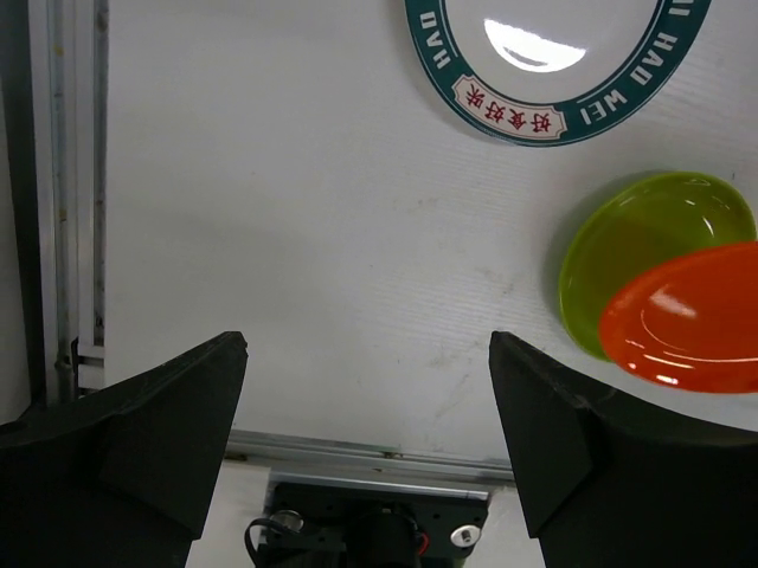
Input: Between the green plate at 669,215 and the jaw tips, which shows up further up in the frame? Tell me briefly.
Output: The green plate at 669,215 is further up in the frame.
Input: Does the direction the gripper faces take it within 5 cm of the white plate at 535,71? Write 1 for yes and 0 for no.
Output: 0
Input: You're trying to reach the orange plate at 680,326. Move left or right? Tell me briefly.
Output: My answer: right.
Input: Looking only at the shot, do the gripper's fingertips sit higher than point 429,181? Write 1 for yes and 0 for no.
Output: 0.
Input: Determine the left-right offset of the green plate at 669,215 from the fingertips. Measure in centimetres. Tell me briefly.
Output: Roughly 20.8 cm right for the green plate at 669,215.
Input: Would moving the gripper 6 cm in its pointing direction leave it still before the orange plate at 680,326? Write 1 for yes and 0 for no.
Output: 1
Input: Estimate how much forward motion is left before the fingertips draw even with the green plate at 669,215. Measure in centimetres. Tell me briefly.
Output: Approx. 16.2 cm.
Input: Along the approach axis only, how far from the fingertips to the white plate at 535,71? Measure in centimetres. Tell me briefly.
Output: 20.0 cm ahead.
